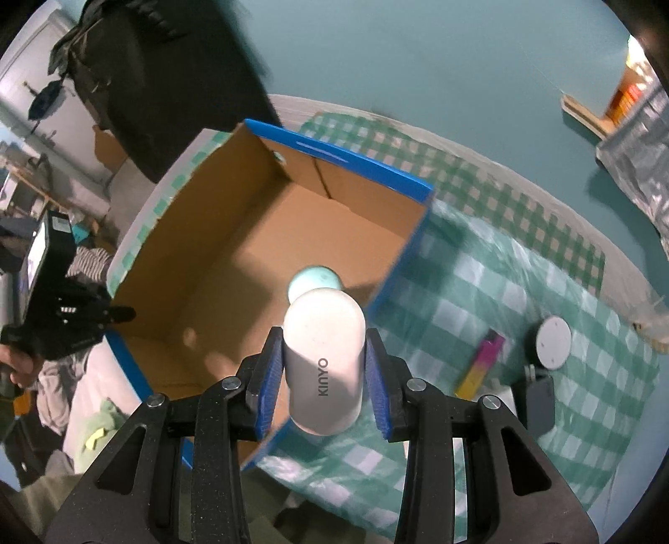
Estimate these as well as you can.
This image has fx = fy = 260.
The surface at x=525, y=137 — depth? In centimetres, please. Format: JSON
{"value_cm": 43.3}
Tell me how far into the scene the surface at x=407, y=297 sits, measured from the camera. In centimetres, please. Format: JSON
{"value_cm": 26.6}
From this vantage point, how far off is the surface at x=306, y=273? In centimetres, please. Format: JSON
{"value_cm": 20.1}
Say the depth of the surface at x=217, y=304. In centimetres, please. Format: JSON
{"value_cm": 31.4}
Estimate the distance from the camera to the surface at x=508, y=135. In centimetres, please. Format: JSON
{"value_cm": 47.2}
I need the actual distance from the surface at x=187, y=268 to the surface at x=508, y=135, not the on-screen one. In centimetres, please. Format: JSON
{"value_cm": 75.9}
What's the depth to the surface at x=187, y=268? In centimetres, please. Format: JSON
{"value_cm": 30.1}
Need depth of the surface at x=210, y=118 from the camera. In centimetres, please. Format: JSON
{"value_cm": 75.5}
